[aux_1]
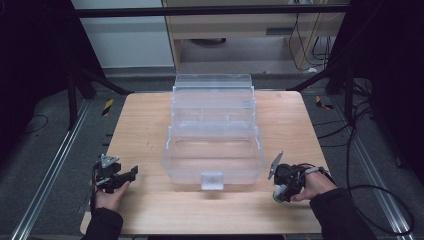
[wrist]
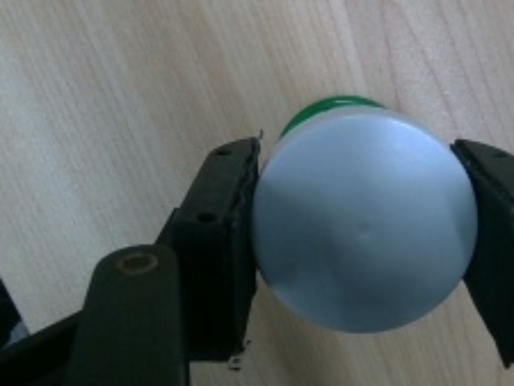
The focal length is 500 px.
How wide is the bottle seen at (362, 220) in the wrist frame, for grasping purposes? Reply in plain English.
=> Maybe 3.8 cm.
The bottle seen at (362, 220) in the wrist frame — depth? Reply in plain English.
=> Its depth is about 8.3 cm.
